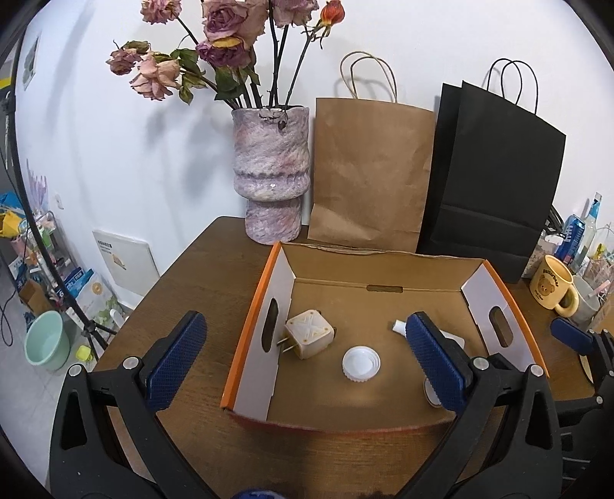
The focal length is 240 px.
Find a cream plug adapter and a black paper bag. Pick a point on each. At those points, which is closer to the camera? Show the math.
Cream plug adapter: pixel (309, 334), depth ≈ 23.7 cm
Black paper bag: pixel (494, 180), depth ≈ 27.6 cm
Compare the depths: 23.7 < 27.6
Closer to the camera: cream plug adapter
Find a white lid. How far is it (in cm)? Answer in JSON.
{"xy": [361, 363], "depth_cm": 22.3}
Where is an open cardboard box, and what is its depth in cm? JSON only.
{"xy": [251, 326], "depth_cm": 20.1}
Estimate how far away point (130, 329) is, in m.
0.246
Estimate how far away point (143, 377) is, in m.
0.054
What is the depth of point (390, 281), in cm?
33.4
